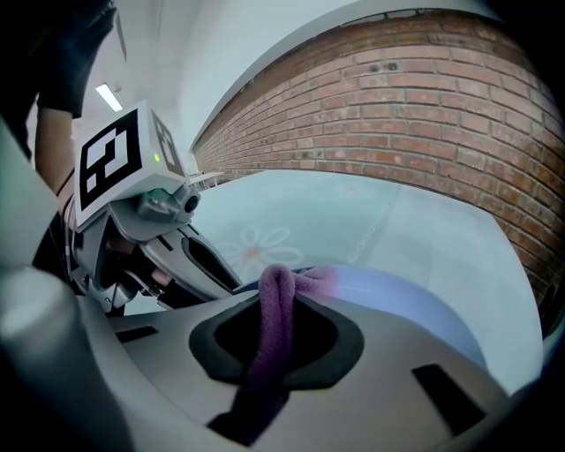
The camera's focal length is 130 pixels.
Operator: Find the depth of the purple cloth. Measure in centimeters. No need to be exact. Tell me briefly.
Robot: 8 cm, roughly.
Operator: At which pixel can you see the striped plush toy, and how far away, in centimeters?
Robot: No striped plush toy in view, so I can't say.
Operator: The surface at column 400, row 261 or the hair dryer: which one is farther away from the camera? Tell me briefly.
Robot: The camera can't see the hair dryer from here.
